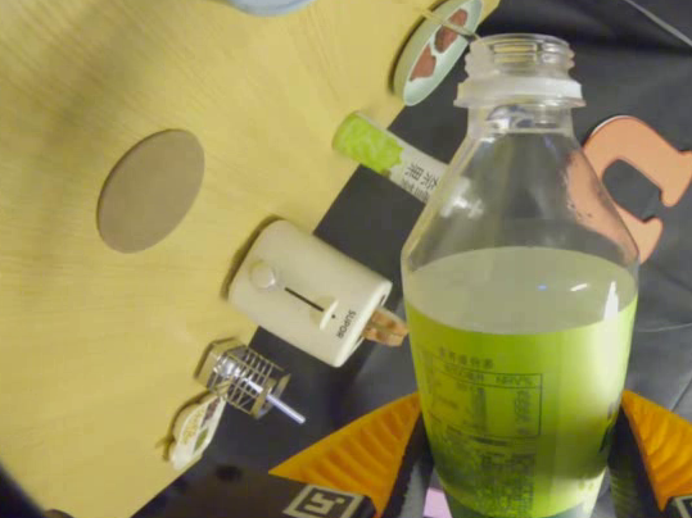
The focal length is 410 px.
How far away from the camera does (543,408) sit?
0.086 meters

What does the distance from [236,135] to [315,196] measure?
0.912ft

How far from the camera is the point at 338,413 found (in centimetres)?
80.6

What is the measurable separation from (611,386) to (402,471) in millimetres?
64

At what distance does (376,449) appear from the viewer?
0.113 meters

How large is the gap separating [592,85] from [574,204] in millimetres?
857

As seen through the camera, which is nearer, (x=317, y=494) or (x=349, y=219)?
(x=317, y=494)

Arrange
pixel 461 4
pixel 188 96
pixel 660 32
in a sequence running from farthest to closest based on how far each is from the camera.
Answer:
pixel 660 32
pixel 461 4
pixel 188 96

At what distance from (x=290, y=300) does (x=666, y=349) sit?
2.751 feet

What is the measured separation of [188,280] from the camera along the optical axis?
0.499m

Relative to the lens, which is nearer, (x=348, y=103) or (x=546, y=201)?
(x=546, y=201)

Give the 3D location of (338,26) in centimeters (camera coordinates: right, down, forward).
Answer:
(-3.9, -30.0, 41.5)

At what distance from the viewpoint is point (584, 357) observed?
82mm

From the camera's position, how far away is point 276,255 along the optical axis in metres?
0.512

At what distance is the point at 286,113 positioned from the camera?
18.62 inches

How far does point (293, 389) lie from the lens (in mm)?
814

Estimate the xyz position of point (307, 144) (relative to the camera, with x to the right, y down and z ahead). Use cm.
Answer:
(-6.3, -17.8, 56.5)
